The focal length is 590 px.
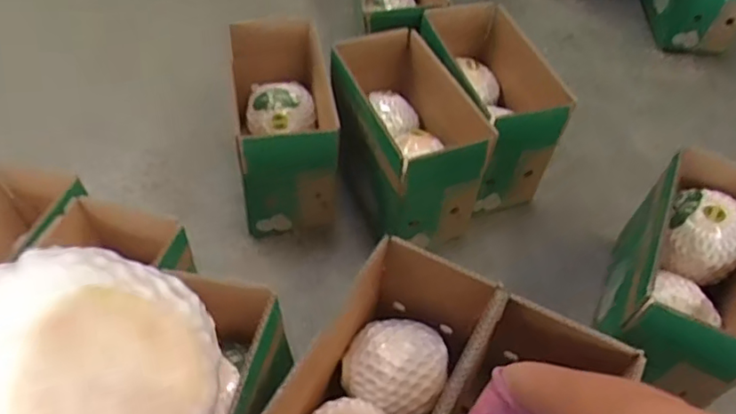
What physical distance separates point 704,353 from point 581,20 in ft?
2.92

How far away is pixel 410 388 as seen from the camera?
68.4 cm

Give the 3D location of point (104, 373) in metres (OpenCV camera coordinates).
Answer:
(-0.095, 0.060, 0.213)

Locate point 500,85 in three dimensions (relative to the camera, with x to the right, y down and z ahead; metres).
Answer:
(0.230, -0.210, 1.024)

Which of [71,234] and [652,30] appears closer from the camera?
[71,234]

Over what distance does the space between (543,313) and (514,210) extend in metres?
0.39

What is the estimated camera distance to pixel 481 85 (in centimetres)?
101.4

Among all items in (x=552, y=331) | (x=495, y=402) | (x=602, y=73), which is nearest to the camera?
(x=495, y=402)

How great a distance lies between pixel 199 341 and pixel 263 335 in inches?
14.19

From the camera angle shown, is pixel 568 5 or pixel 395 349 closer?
pixel 395 349

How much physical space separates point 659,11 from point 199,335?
4.354ft

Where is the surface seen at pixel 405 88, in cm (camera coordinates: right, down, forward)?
(6.3, -19.6, 98.0)

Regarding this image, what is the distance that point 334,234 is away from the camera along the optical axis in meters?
0.94

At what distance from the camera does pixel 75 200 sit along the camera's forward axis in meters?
0.71

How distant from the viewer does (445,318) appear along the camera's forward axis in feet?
2.46

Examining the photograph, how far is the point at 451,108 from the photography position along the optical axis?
34.52 inches

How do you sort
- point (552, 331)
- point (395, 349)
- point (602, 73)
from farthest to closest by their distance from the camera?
point (602, 73), point (395, 349), point (552, 331)

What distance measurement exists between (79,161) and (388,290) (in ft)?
2.15

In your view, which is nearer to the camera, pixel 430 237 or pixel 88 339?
pixel 88 339

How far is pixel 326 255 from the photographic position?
36.42 inches

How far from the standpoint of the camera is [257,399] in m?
0.60

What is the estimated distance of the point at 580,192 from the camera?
1100 mm

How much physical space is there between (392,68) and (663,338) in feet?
1.82
